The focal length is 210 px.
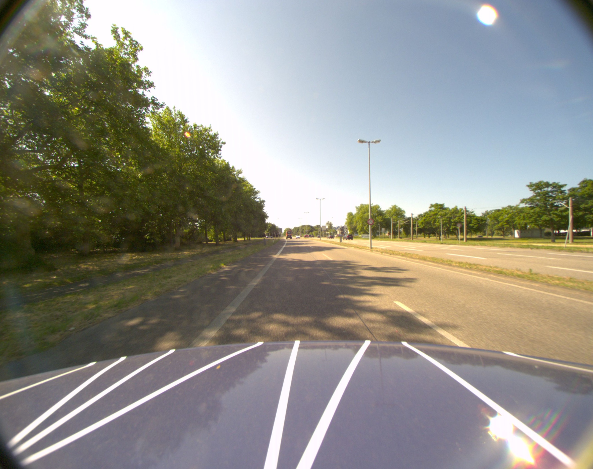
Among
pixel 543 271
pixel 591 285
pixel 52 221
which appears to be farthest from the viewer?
pixel 52 221

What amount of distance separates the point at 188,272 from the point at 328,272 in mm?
6817

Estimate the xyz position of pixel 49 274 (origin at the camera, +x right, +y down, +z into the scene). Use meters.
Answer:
(-13.33, 2.02, 11.20)

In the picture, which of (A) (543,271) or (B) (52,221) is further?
(B) (52,221)

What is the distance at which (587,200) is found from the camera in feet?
139

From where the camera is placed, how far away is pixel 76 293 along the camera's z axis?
759cm

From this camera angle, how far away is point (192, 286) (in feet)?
23.6

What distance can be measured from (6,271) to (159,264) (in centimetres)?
792

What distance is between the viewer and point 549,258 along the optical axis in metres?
13.9

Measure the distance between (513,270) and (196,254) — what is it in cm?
2325

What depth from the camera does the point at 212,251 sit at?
2486 centimetres

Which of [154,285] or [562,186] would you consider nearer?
[154,285]

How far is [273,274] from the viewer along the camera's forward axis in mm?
9049

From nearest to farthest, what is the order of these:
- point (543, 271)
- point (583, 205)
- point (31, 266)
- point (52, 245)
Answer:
point (543, 271), point (31, 266), point (52, 245), point (583, 205)

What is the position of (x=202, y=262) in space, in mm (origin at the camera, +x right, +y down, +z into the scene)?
(-6660, 1785, 14590)

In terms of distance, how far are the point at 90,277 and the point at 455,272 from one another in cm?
1651

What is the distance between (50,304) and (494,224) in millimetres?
103949

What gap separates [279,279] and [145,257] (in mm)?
17942

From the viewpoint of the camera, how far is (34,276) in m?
11.0

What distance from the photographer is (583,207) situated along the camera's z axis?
123 feet

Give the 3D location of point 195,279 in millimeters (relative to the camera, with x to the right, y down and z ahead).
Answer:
(-3953, 1652, 8067)

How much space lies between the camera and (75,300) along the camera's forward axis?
6347 millimetres

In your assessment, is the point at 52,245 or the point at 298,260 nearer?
the point at 298,260
